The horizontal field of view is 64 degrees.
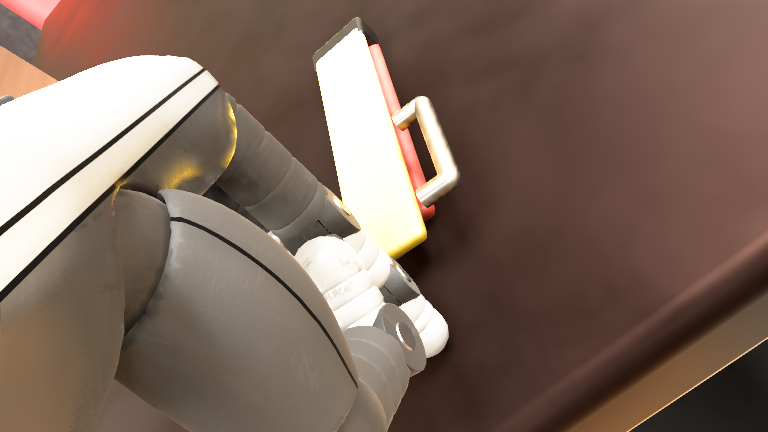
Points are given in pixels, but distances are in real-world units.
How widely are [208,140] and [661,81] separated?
0.12 metres

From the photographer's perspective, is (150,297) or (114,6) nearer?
(150,297)

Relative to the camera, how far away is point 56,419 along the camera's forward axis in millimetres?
64

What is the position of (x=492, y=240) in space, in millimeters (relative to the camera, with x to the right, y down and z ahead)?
(31, 7, 177)

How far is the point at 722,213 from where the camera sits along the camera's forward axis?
5.46 inches

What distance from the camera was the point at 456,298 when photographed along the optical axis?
176 millimetres

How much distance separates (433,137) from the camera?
17.8cm

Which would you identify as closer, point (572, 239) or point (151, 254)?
point (151, 254)

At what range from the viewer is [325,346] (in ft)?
0.31

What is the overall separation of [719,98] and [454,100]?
0.09 m

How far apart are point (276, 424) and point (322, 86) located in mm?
182

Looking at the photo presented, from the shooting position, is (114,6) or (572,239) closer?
(572,239)

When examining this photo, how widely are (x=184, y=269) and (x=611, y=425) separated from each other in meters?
0.12

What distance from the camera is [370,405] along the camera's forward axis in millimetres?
106

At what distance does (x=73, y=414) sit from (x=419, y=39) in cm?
21.0

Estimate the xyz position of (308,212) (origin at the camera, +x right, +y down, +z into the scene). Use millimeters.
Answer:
(-18, -1, 146)

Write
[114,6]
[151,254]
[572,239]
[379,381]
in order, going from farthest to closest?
[114,6] > [572,239] > [379,381] > [151,254]

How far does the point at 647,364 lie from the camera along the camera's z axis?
139 mm

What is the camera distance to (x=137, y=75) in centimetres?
10.6

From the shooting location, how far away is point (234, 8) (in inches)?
15.94

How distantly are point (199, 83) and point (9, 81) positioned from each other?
26.4cm

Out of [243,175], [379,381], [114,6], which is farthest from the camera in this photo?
[114,6]

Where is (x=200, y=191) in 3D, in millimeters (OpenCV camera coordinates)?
(-34, -5, 113)
